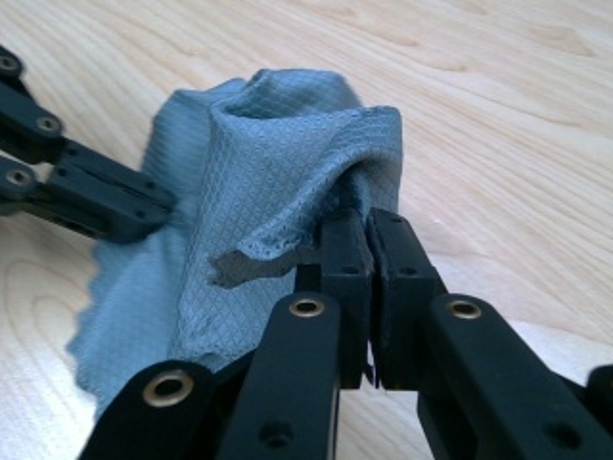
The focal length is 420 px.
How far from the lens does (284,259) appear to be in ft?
0.357

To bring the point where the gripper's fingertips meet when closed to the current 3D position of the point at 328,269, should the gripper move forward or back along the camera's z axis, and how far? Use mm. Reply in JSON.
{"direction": "back", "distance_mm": 34}

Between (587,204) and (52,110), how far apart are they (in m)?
0.257

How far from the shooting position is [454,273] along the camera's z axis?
156mm

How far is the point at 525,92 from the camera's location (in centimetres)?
21.2

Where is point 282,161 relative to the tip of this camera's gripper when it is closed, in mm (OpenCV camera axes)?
(-21, -27, 13)

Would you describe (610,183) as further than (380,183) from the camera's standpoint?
Yes

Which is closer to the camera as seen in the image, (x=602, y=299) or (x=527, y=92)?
(x=602, y=299)

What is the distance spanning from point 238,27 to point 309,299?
22.7cm

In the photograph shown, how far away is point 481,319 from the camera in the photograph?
66mm

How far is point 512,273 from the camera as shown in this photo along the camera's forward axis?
15.5 centimetres

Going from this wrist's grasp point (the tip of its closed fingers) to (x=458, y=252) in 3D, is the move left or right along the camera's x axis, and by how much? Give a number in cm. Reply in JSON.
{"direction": "right", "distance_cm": 4.6}

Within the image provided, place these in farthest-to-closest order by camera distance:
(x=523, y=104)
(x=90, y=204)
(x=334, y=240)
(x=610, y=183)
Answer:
(x=523, y=104), (x=610, y=183), (x=90, y=204), (x=334, y=240)

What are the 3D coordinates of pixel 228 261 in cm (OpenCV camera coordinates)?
(-2.1, 0.9, 11.7)

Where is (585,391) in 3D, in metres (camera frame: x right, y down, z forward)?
(0.039, 0.023, 0.056)

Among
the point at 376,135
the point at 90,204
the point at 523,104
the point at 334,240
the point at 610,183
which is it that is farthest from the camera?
the point at 523,104

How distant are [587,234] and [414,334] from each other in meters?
0.130

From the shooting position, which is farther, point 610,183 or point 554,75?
point 554,75

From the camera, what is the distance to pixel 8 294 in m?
0.159

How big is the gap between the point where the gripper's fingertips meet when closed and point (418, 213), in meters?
0.069

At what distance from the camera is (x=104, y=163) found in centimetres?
15.5

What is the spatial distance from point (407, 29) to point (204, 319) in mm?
212

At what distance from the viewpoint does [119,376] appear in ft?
0.413

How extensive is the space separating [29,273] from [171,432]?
14.4cm

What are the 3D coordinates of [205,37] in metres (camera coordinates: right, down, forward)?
(-0.059, -0.113, 0.247)

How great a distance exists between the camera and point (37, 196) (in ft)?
0.456

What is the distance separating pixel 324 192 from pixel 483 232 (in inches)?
3.38
